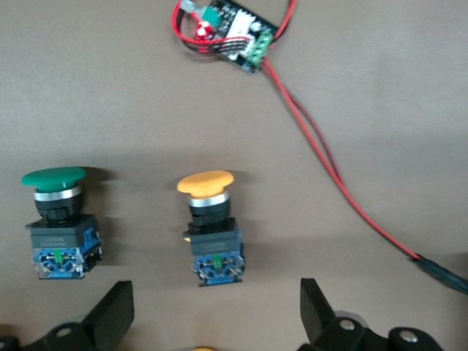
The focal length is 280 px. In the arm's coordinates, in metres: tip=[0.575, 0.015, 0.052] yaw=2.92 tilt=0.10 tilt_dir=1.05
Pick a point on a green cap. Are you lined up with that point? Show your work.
Green cap: at (51, 179)
Spot straight below the gripper: (223, 258)
Error right in the image ~ -0.114 m
Error up in the image ~ 0.058 m
Image right, in the arm's axes = (cos(yaw), sin(yaw)) = (cos(2.92), sin(2.92)) = (-0.976, 0.220)
Image up, in the arm's axes = (-sin(yaw), cos(yaw)) = (-0.220, -0.976)
Move = error right * image right + error up * image up = -0.114 * (-0.976, 0.220) + 0.058 * (-0.220, -0.976) = (0.099, -0.082) m
New position = tip + move = (0.575, 0.015) + (0.099, -0.082) = (0.674, -0.067) m
Length of the move = sqrt(0.099**2 + (-0.082)**2) = 0.129 m
Lined up (within 0.02 m)? 0.129 >= 0.02, so no
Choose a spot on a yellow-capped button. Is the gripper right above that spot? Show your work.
Yellow-capped button: at (205, 184)
Spot straight below the gripper: (223, 258)
Error right in the image ~ -0.009 m
Error up in the image ~ 0.053 m
Image right, in the arm's axes = (cos(yaw), sin(yaw)) = (cos(2.92), sin(2.92)) = (-0.976, 0.220)
Image up, in the arm's axes = (-sin(yaw), cos(yaw)) = (-0.220, -0.976)
Move = error right * image right + error up * image up = -0.009 * (-0.976, 0.220) + 0.053 * (-0.220, -0.976) = (-0.003, -0.054) m
New position = tip + move = (0.575, 0.015) + (-0.003, -0.054) = (0.572, -0.039) m
Length of the move = sqrt((-0.003)**2 + (-0.054)**2) = 0.054 m
Lined up (within 0.02 m)? 0.054 >= 0.02, so no
